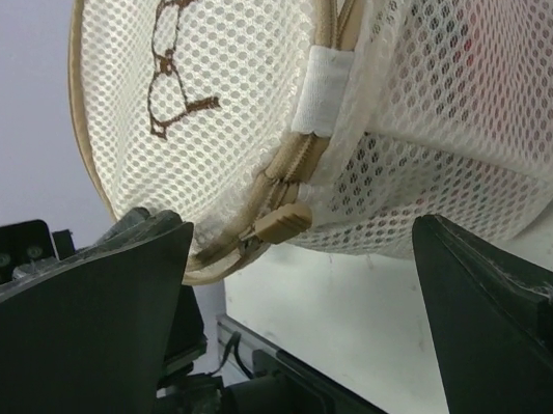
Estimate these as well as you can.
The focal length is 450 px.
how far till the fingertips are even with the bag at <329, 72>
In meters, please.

Around 0.009 meters

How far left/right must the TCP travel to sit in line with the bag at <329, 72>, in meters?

Right by 0.008 meters

